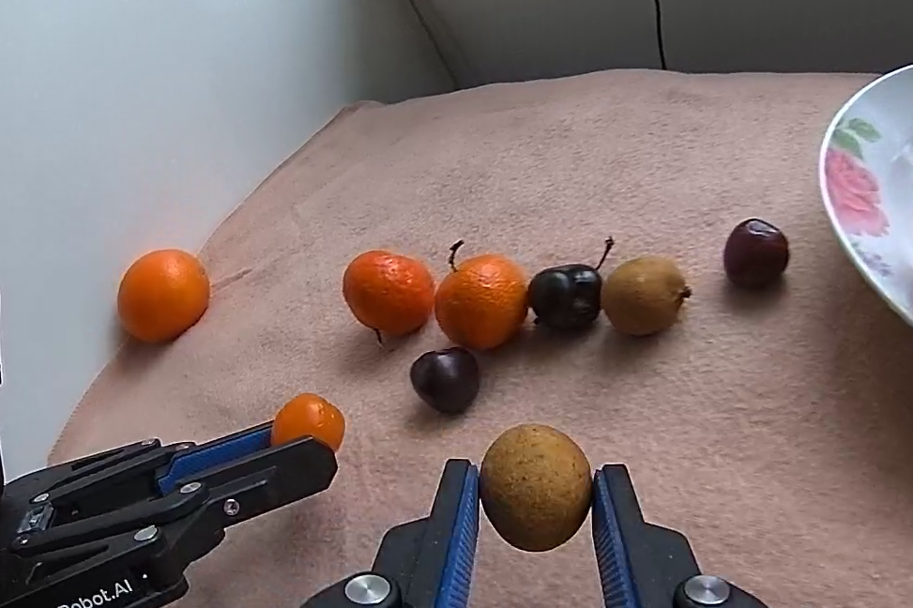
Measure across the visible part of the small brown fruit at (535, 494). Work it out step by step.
Actual size ≈ 2.7 cm
Edge pixels: (535, 424), (535, 551)
Size in pixels = 551 − 424 = 127 px
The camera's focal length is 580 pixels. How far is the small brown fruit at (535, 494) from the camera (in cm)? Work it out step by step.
Distance from the camera = focal length × actual size ÷ size in pixels = 580 × 2.7 ÷ 127 = 12.3 cm
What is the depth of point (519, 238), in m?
0.27
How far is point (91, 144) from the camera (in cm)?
31.8
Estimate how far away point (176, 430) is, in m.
0.28
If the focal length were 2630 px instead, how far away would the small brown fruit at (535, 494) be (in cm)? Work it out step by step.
Distance from the camera = focal length × actual size ÷ size in pixels = 2630 × 2.7 ÷ 127 = 55.9 cm
